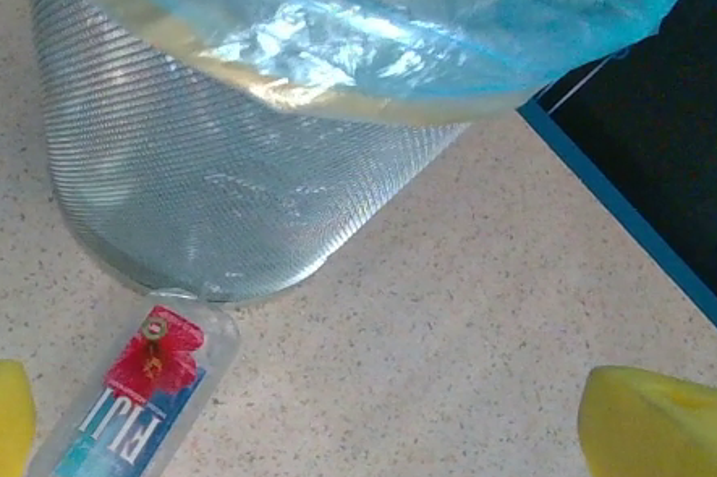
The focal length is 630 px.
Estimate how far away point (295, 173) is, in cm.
24.9
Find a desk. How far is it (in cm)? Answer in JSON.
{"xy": [473, 330], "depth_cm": 45.7}
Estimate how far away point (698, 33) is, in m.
0.495
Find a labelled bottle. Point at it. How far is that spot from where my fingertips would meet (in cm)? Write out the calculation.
Where the fingertips would meet: at (303, 398), depth: about 9.3 cm
Labelled bottle: at (136, 419), depth: about 30.6 cm
Ahead = object depth - fingertip depth = 30.6 - 9.3 = 21.3 cm
Right of the fingertips: about -7.8 cm
Down from the fingertips: about 8.9 cm
Total distance = sqrt(ahead^2 + right^2 + down^2) = sqrt(21.3^2 + (-7.8)^2 + 8.9^2) = 24.4 cm
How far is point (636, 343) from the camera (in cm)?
49.9
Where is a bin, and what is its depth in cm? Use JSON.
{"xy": [214, 185], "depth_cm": 26.2}
